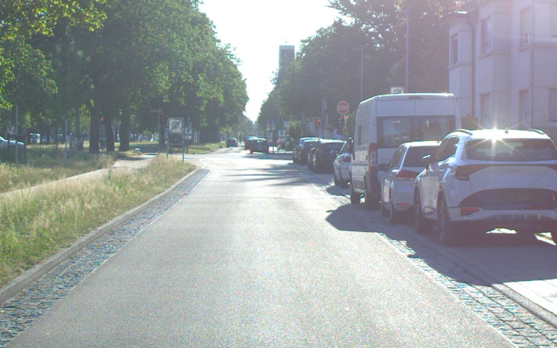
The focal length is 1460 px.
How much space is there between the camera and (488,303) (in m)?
14.0

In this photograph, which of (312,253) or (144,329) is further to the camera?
(312,253)

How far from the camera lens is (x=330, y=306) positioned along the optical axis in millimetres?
13209

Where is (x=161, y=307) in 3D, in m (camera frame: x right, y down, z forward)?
(-1.04, 1.18, 13.00)

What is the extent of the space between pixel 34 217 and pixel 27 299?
7.67 metres

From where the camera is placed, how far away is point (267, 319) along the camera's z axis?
1229cm

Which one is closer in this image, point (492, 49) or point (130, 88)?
point (492, 49)

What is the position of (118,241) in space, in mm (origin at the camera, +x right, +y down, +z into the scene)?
(-2342, 976, 21280)

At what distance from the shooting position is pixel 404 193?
25825 mm

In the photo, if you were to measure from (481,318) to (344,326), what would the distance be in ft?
5.09

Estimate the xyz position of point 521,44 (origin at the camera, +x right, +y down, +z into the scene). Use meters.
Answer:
(9.45, -5.00, 56.90)

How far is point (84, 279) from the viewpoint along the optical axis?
51.5 feet

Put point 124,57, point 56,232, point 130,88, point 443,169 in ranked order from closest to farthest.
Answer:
1. point 56,232
2. point 443,169
3. point 124,57
4. point 130,88

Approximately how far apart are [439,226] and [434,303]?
9282mm

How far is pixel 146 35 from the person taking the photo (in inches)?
2813

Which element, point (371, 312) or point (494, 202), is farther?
point (494, 202)

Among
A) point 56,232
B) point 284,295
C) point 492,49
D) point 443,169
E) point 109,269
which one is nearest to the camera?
point 284,295

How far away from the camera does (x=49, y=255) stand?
17226mm

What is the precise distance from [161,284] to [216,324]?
3223mm

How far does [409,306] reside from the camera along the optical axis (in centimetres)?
1330

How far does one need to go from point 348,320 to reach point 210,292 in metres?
2.32

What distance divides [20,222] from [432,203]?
669cm

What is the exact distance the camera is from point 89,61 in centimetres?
7383
